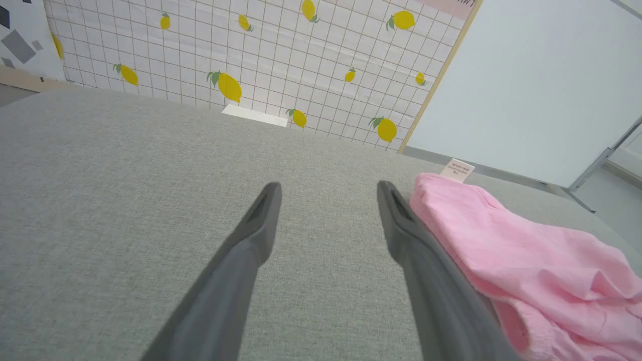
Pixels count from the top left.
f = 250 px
Which is further off, the spot at (x=332, y=188) or the spot at (x=530, y=303)? Format: JSON
=> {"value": "spot at (x=332, y=188)"}
Distance of the spot at (x=294, y=270) from the lens, in inches? Format: JSON
=> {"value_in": 7.8}
Please report the distance between the lens and the spot at (x=550, y=78). Report lengths in inches. Format: JSON
=> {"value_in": 38.6}
Under 20 inches from the camera, the spot at (x=557, y=133)? Format: JSON
=> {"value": false}
From this vantage point, how far off is the spot at (x=46, y=169), in inches? Format: JSON
=> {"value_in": 8.5}
please estimate depth for the spot at (x=275, y=84)
Report lengths in inches. Format: JSON
=> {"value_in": 33.0}
